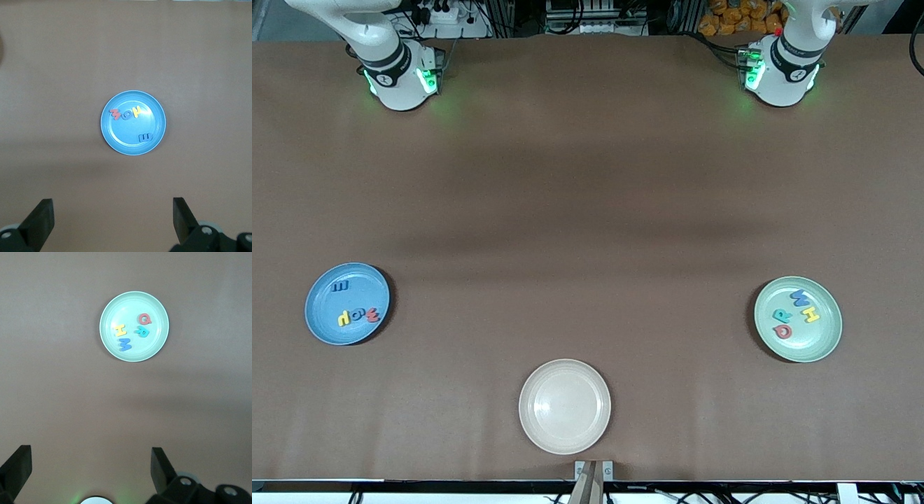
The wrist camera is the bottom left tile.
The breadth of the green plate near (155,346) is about 20.0 centimeters.
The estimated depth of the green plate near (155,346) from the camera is 60.5 centimeters.
